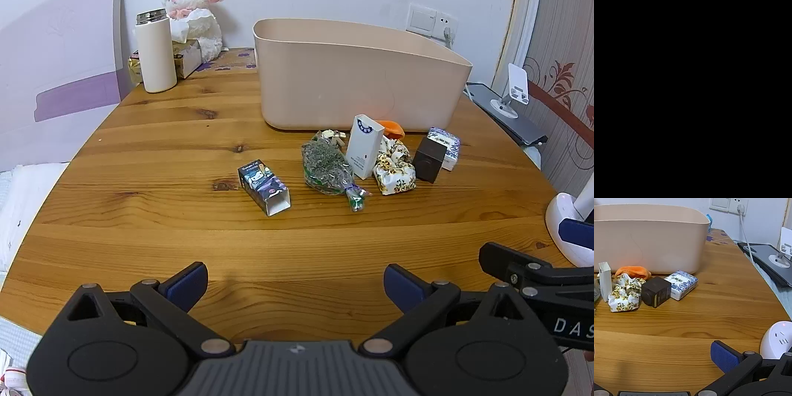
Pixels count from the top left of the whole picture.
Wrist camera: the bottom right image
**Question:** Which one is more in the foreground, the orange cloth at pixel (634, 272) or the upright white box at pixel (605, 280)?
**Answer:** The upright white box

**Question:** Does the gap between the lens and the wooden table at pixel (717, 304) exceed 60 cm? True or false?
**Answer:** False

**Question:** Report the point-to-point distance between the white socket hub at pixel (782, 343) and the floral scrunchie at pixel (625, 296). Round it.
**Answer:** 25 cm

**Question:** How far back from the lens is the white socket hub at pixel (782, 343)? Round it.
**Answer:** 23 cm

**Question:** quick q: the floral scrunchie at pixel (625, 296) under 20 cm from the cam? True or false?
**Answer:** False

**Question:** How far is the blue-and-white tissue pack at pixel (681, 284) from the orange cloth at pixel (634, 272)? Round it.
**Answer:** 9 cm

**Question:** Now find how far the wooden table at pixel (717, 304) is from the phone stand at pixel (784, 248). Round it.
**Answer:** 45 cm

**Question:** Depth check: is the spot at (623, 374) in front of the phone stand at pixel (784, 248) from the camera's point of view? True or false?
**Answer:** True

